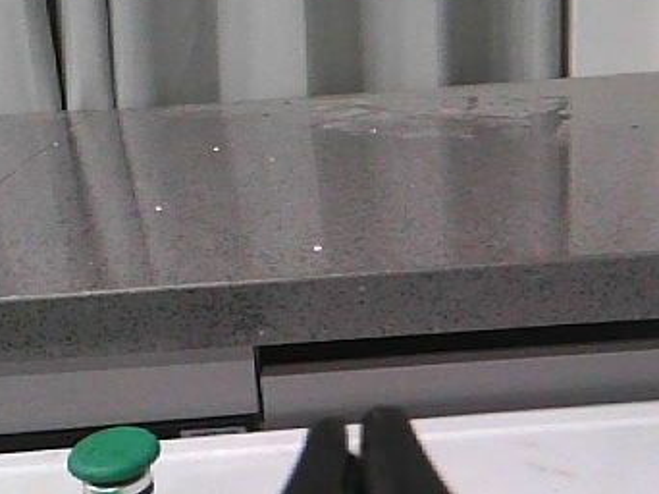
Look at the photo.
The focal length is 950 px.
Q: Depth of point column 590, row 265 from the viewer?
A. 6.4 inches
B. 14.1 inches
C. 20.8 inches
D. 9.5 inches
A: C. 20.8 inches
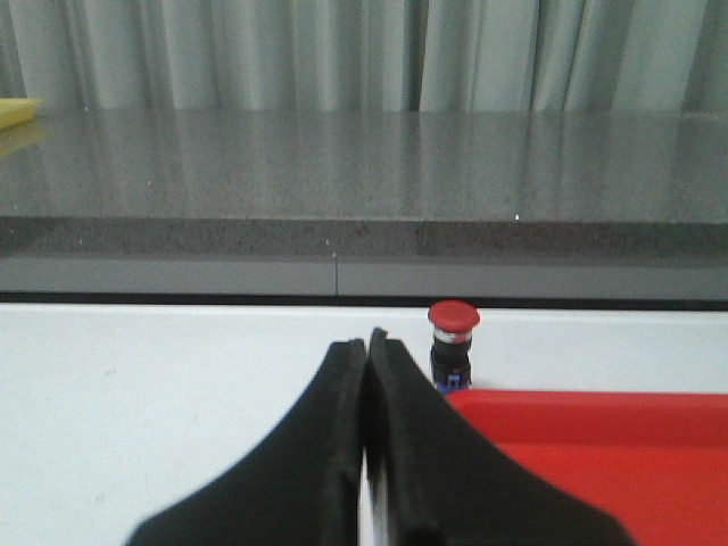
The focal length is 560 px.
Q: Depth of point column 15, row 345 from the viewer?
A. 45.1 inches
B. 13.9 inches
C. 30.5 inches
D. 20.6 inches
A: D. 20.6 inches
